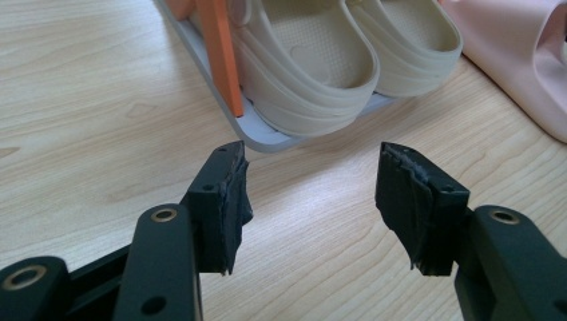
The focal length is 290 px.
### How much distance lies between the spot at x=96, y=302 and the beige slippers seen at x=334, y=60, point to point?
A. 43.0 cm B. 20.6 cm
B

### How far off is the beige slippers seen at x=334, y=60 from whoever took this picture?
A. 21.9 cm B. 37.1 cm
A

### What's the range from the camera to the pink slipper seen at x=515, y=60?
A. 32.1 cm B. 46.4 cm C. 67.0 cm D. 22.2 cm
A

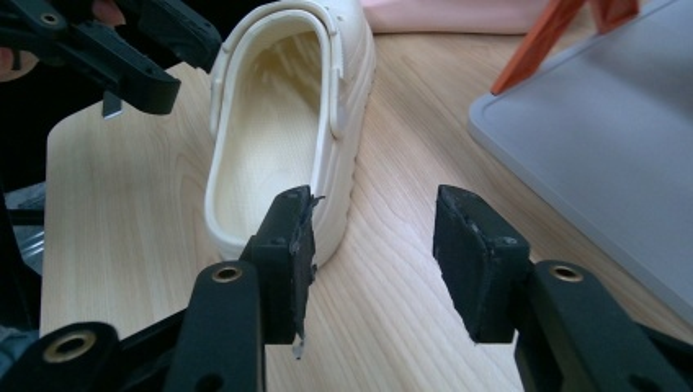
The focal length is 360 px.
### How much distance lies between the clog seen at x=280, y=123 and the spot at x=368, y=255, point to point?
A. 28.4 cm B. 12.0 cm C. 18.5 cm
B

### How far off is the clog seen at x=280, y=123 from whoever took this picture?
A. 26.9 cm B. 40.8 cm
A

### What's the range from the camera to the spot at x=433, y=100?
A. 29.3 cm B. 45.5 cm C. 12.2 cm D. 18.9 cm
A

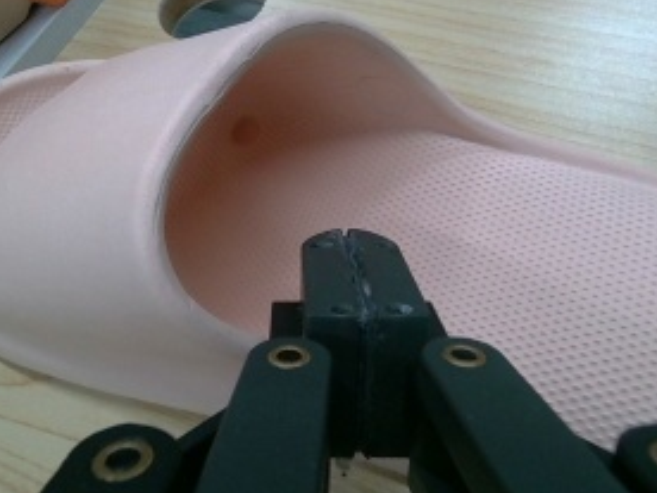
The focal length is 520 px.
### How much distance lies between the spot at x=629, y=315 and the spot at x=598, y=479, point to point?
A. 14.8 cm B. 10.4 cm C. 21.1 cm D. 7.3 cm
D

### How far off is the pink slipper seen at x=515, y=236 from whoever took this picture?
A. 27.9 cm B. 13.6 cm C. 6.6 cm D. 3.2 cm
B

### What's the range from the camera to the spot at x=636, y=29?
A. 31.6 cm B. 11.3 cm C. 18.9 cm D. 6.7 cm
C

